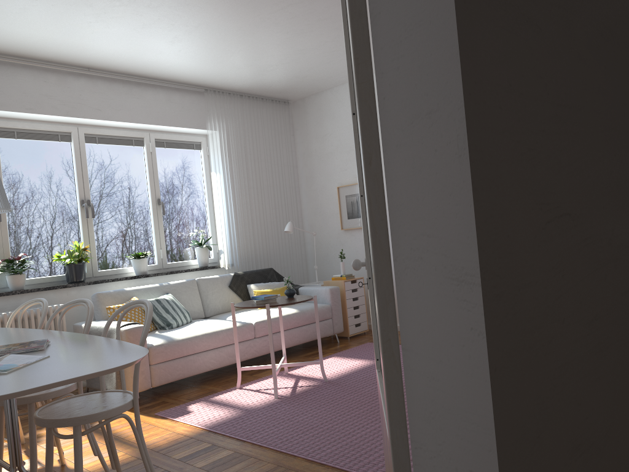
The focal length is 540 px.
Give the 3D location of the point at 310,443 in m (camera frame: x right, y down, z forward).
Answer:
(-0.02, 1.08, 2.98)

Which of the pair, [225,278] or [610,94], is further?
[225,278]

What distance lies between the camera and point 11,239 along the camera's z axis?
4.79 metres

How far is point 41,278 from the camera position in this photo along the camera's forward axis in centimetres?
491

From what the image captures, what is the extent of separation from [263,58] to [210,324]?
8.48 feet

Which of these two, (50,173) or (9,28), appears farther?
(50,173)

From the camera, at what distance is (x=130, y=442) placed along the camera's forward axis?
331 centimetres

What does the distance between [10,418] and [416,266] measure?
79.5 inches

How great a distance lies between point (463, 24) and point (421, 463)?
0.46 m

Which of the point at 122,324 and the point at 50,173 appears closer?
the point at 122,324

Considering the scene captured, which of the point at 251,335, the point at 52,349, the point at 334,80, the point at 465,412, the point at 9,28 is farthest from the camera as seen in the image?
the point at 334,80

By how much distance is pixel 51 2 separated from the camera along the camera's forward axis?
12.2 feet

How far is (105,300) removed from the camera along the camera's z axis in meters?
4.75

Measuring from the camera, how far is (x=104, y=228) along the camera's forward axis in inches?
213

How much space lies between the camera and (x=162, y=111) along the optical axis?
5.67 metres

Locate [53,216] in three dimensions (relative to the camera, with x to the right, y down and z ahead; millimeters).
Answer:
(-2423, -274, 5060)

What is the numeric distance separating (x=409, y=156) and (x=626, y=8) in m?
0.72

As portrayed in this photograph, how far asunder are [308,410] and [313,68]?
3.65 metres

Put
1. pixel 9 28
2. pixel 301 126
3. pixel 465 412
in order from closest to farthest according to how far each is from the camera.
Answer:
pixel 465 412
pixel 9 28
pixel 301 126

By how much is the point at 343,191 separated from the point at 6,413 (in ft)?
16.0

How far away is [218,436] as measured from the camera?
327 centimetres

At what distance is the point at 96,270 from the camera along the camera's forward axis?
5.28 meters

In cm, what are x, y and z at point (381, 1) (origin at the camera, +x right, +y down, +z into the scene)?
(7, -26, 58)
